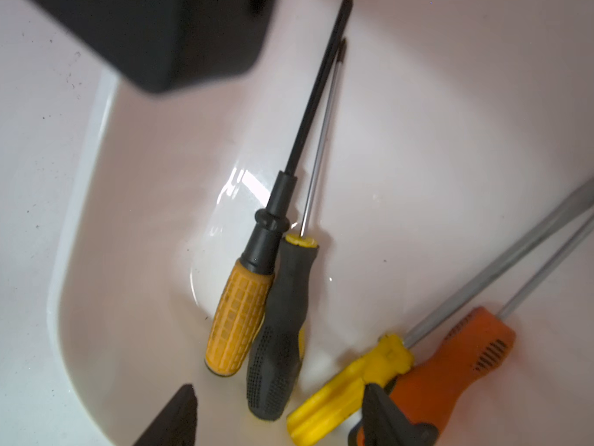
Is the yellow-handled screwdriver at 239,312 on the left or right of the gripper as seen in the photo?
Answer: left
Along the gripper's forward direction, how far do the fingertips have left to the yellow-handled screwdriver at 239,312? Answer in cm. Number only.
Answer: 4.6
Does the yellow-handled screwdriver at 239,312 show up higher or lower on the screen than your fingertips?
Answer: higher
